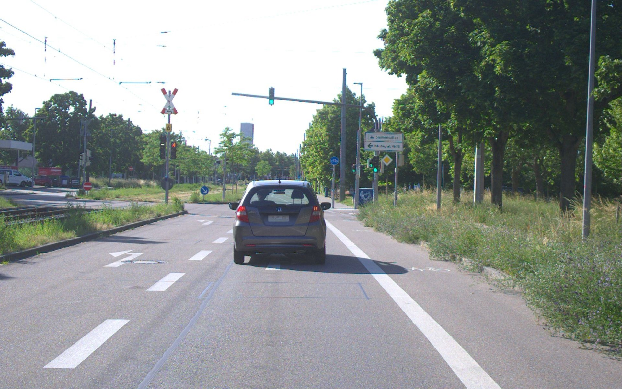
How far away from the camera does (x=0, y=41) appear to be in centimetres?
5144

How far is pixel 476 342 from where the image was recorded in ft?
34.5

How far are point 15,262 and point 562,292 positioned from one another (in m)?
10.1

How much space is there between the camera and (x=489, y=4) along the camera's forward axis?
32808 mm

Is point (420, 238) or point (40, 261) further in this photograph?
point (420, 238)

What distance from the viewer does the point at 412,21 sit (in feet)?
119

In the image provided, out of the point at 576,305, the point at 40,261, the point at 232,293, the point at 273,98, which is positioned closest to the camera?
the point at 576,305

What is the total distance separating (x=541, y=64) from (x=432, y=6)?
260 inches

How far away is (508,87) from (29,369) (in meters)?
24.6

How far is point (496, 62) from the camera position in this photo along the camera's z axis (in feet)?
105

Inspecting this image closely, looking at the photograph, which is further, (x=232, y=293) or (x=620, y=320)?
(x=232, y=293)

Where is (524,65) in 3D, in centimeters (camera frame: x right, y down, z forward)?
(601, -347, 3096)

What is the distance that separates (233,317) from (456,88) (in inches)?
912

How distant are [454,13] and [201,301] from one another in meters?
24.8

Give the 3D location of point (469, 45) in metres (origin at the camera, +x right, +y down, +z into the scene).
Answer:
(4.97, -4.47, 34.39)

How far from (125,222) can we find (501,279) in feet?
59.6

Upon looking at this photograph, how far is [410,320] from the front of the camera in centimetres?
1210

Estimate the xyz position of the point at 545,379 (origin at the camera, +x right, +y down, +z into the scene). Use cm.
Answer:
(186, 147, 871)

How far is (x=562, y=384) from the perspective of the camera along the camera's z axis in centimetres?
833

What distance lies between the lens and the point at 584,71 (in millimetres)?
29956

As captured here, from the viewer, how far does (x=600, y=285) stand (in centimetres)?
1001

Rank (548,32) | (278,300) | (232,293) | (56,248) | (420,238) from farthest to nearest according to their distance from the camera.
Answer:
(548,32) → (420,238) → (56,248) → (232,293) → (278,300)

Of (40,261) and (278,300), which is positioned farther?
(40,261)
